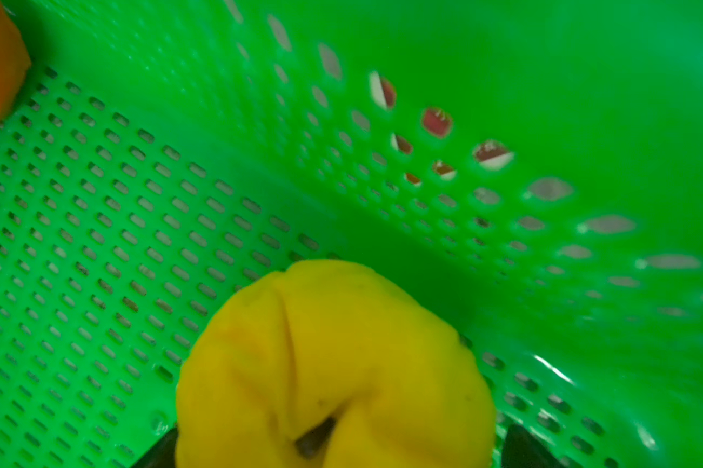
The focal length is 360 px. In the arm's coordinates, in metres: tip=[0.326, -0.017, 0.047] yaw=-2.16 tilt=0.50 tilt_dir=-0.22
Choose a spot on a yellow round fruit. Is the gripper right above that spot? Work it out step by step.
Yellow round fruit: at (336, 411)
Spot straight below the gripper: (343, 446)
Offset right in the picture ≈ 0.002 m
Offset up in the picture ≈ 0.017 m
Picture right, in the arm's axes = (cos(yaw), sin(yaw)) = (cos(-2.16), sin(-2.16)) = (-0.556, -0.831)
Picture up, in the arm's axes = (-sin(yaw), cos(yaw)) = (0.831, -0.556)
Move = offset right × picture right + offset up × picture up = 0.002 × (-0.556, -0.831) + 0.017 × (0.831, -0.556) = (0.013, -0.011) m
Goal = tip + move = (0.326, -0.017) + (0.013, -0.011) = (0.339, -0.028) m
Length of the move = √(0.013² + (-0.011)²) = 0.017 m
Lined up (within 0.02 m)? 0.017 < 0.02, so yes
